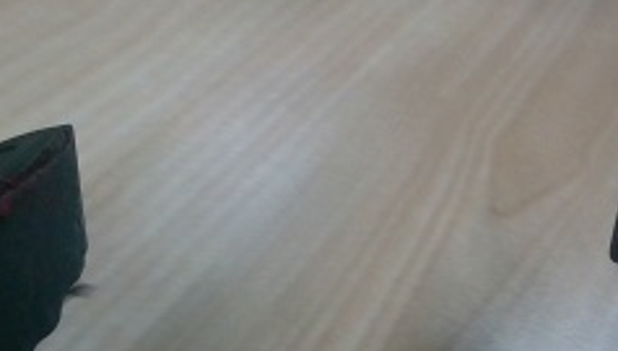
Looking through the camera, pixel (219, 97) is about 0.15 m away.
The distance from the camera to pixel (608, 32) exceeds that to pixel (489, 196) by 0.05 m.
In this photo, of pixel (149, 284) and pixel (214, 162), the more distant one is pixel (214, 162).
Of pixel (66, 144) and pixel (6, 113), the one in front from the camera's view is pixel (66, 144).
